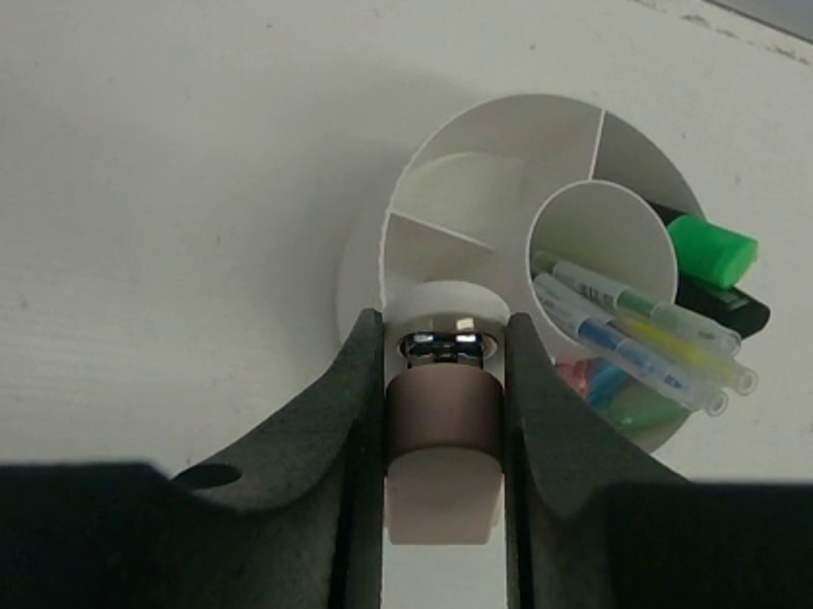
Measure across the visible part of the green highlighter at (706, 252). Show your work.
Actual size ≈ 2.3 cm
Opposite edges: (696, 279), (717, 227)
Size in the image = √((717 − 696)² + (279 − 227)²) = 56 px
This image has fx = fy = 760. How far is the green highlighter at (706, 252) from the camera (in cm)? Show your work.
Depth = focal length × actual size ÷ size in the image = 760 × 2.3 ÷ 56 = 31.2 cm
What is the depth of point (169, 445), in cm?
30.2
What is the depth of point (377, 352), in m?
0.122
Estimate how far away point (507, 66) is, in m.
0.409
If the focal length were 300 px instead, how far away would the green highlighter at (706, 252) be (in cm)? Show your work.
Depth = focal length × actual size ÷ size in the image = 300 × 2.3 ÷ 56 = 12.3 cm
